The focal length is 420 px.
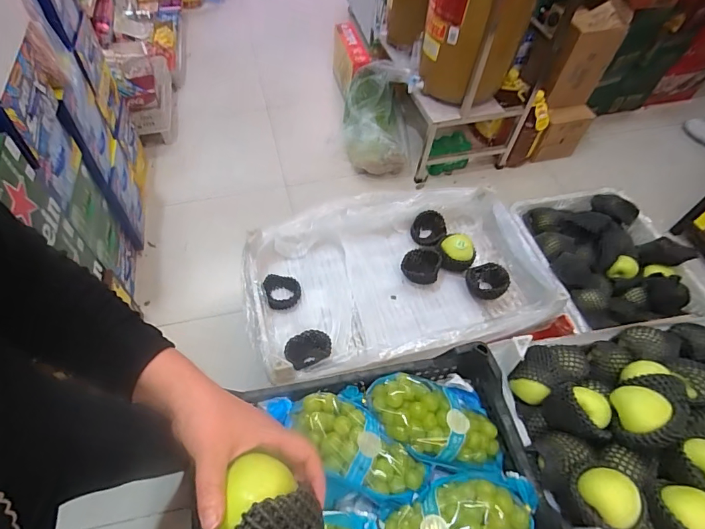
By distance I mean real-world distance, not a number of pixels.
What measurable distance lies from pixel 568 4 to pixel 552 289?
1.240 m

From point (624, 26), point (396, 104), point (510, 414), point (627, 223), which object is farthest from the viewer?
point (396, 104)

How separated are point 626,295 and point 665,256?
0.449ft

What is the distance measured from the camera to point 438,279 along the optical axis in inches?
42.47

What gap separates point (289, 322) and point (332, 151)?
1.180 m

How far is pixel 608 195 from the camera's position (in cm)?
131.2

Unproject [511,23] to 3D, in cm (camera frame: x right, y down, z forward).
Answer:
(51.2, -78.5, 144.7)

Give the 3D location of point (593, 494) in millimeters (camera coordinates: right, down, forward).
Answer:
(312, 302, 593)

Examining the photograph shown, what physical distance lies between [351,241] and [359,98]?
1077 millimetres

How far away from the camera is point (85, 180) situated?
3.974ft

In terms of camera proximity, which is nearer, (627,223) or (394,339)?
(394,339)

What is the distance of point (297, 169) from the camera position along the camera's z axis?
212.5 cm

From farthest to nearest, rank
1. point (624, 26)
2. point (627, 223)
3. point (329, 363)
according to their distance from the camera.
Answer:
point (624, 26) > point (627, 223) > point (329, 363)

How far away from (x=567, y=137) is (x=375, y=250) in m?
1.270

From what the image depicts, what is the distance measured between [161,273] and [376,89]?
3.978 ft

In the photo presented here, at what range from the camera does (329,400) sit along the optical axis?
696 millimetres

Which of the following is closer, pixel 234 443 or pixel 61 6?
pixel 234 443

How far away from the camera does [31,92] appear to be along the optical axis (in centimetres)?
92.5

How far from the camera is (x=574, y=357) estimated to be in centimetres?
78.6

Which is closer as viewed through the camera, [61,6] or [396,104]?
[61,6]

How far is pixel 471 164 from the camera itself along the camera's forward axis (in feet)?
6.538

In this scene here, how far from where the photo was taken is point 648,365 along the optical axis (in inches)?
28.63

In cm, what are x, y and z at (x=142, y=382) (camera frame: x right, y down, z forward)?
(-18.6, 10.5, 35.8)
